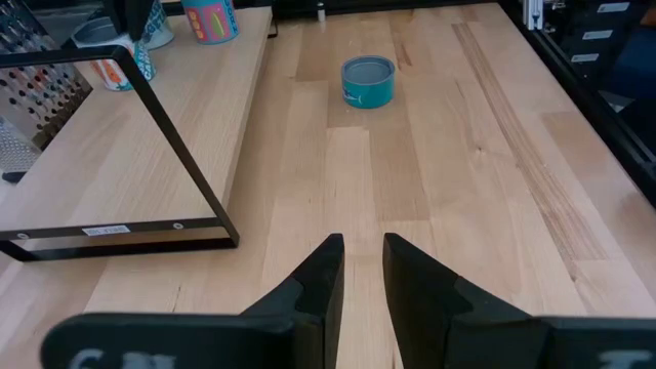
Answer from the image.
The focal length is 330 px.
**Along the viewing direction, how far away is the spot at [210, 281]?**
0.276 meters

**At what distance from the camera does the spot at [437, 112] appear?**
0.384 meters

**Find the distance between the spot at [245, 173] and the camera.**
0.346 meters

